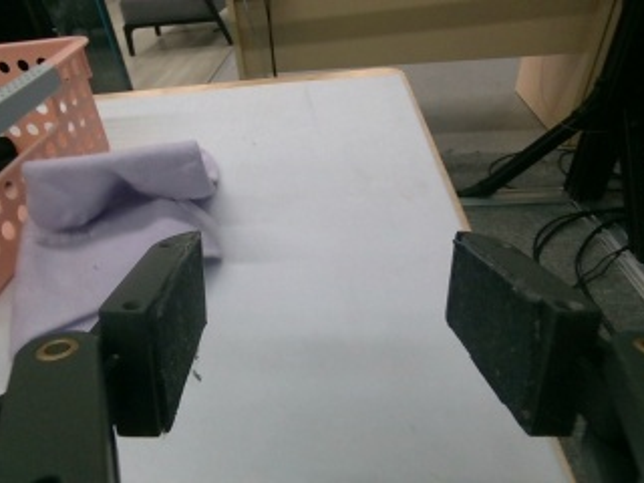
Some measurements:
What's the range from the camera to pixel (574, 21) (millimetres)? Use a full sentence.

The distance between the lens and pixel (574, 21) is 1388 millimetres.

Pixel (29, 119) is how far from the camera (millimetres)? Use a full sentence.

Pixel (29, 119) appears at a camera distance of 315 millimetres.

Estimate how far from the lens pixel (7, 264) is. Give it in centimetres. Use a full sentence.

Measured from the camera, pixel (7, 264) is 21.6 centimetres away.

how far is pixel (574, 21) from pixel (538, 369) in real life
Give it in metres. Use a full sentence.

The straight-line distance between pixel (538, 369) and pixel (574, 21) is 1.662 metres.

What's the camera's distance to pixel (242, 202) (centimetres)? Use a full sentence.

Pixel (242, 202) lies at roughly 26.2 centimetres from the camera.

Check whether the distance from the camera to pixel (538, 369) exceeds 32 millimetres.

Yes.

